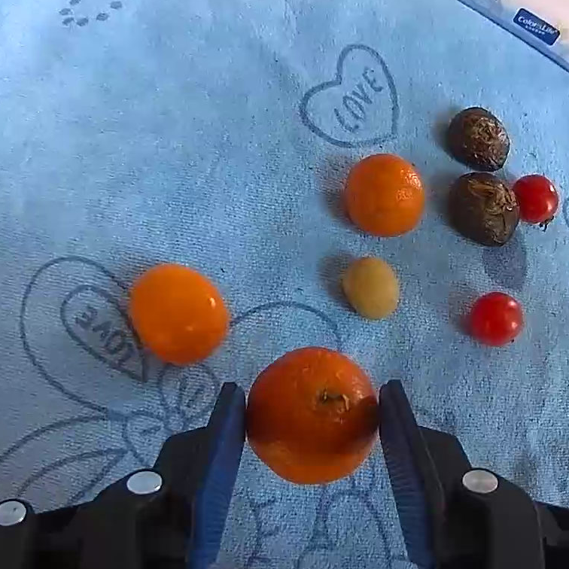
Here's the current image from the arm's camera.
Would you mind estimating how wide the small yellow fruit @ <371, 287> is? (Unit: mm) 26mm
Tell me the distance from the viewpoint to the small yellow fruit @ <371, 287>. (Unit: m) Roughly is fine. 0.20m
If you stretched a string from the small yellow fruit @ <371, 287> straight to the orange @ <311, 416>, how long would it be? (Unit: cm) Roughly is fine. 9cm
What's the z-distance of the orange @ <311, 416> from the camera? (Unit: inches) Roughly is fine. 4in
